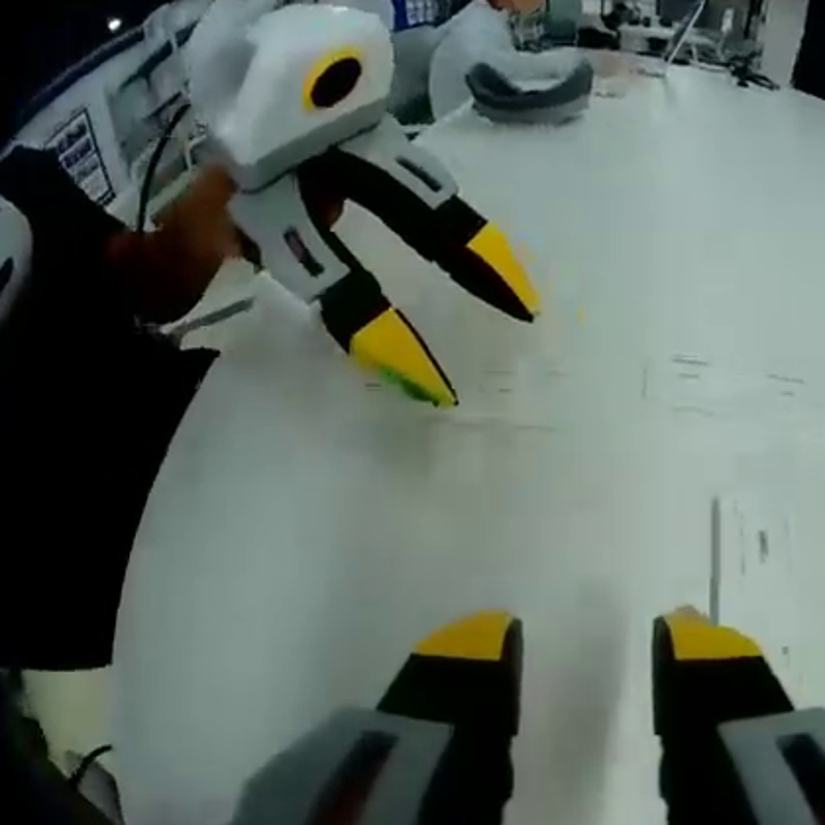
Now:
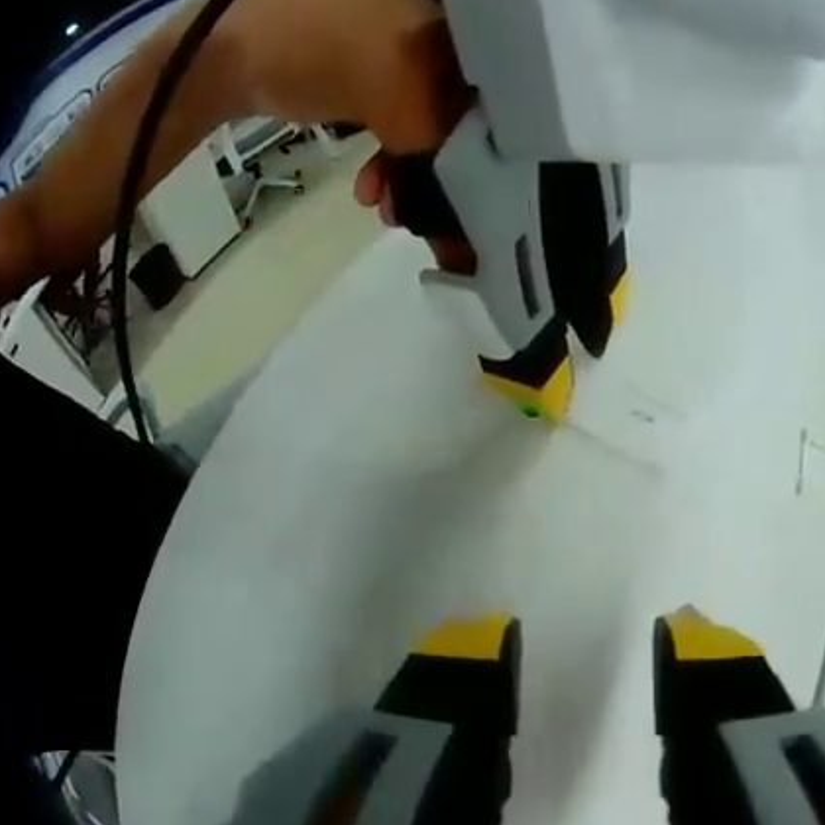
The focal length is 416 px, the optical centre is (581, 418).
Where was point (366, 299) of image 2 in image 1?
[270, 317]
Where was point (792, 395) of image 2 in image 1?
[637, 313]
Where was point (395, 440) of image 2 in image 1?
[296, 416]
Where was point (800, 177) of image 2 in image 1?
[663, 137]
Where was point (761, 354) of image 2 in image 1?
[604, 286]
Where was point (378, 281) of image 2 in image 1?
[279, 301]
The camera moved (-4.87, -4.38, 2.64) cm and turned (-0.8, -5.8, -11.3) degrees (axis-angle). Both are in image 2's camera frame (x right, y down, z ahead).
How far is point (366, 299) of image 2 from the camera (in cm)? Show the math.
In image 1: (270, 317)
Lens distortion: too large to triangulate
Depth: about 23.2 cm
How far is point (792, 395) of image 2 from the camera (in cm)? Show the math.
In image 1: (637, 313)
Lens distortion: too large to triangulate
Depth: about 21.3 cm
